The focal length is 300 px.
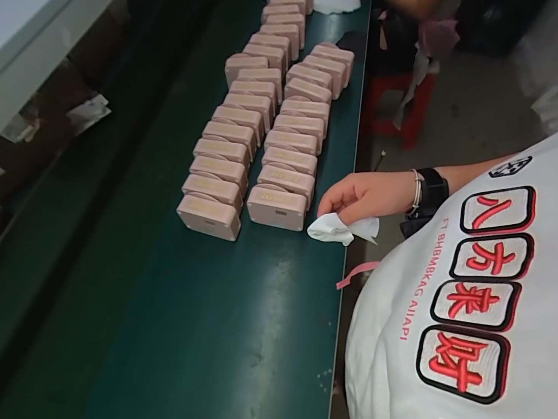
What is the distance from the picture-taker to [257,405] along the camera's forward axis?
0.536 meters

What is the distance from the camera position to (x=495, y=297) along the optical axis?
0.194 metres

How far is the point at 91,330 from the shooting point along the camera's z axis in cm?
62.8

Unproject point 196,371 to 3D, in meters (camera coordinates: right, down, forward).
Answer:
(-0.180, 0.354, 0.643)

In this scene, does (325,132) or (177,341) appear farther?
(325,132)

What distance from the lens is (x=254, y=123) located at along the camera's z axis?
2.436 feet

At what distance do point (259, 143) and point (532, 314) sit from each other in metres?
0.702

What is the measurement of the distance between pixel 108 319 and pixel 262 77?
704 millimetres

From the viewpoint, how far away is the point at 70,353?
0.600m

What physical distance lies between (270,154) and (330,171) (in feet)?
0.562

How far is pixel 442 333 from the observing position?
0.205m

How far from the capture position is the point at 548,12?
147.9 centimetres

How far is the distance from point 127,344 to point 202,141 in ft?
1.583

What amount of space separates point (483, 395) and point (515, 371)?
2.2 cm

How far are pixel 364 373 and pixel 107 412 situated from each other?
529mm

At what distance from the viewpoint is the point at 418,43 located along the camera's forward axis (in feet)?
3.641

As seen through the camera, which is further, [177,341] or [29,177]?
[29,177]

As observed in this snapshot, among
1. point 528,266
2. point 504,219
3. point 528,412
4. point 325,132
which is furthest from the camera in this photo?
point 325,132

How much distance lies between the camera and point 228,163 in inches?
27.03

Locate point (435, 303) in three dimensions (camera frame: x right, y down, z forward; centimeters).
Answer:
(12.0, 7.2, 22.7)

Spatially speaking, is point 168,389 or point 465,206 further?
point 168,389

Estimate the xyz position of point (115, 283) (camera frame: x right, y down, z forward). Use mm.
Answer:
(-369, 167, 668)

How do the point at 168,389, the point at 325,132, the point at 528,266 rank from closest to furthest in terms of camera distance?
the point at 528,266
the point at 168,389
the point at 325,132
